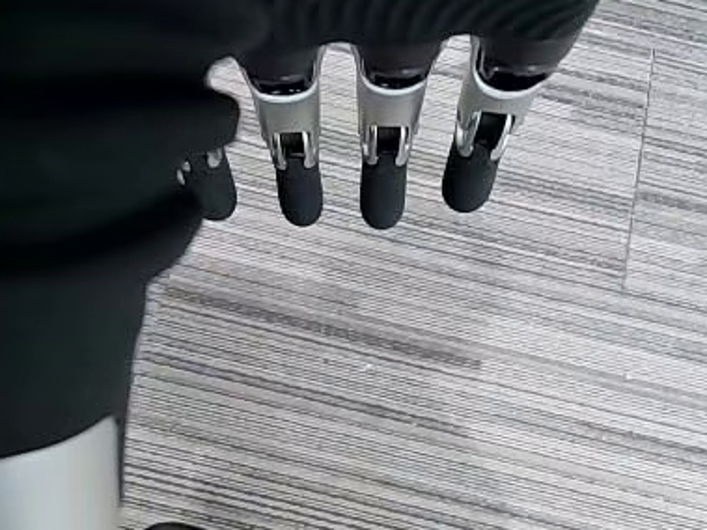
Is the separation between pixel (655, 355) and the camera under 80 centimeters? Yes
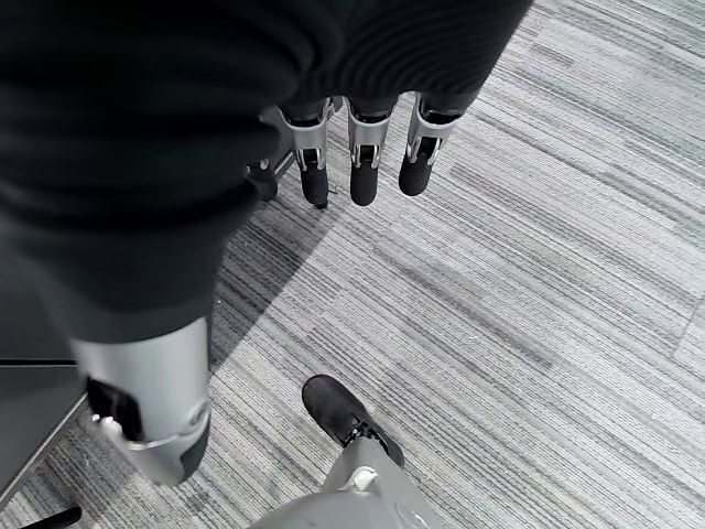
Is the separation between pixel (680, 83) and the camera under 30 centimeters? No
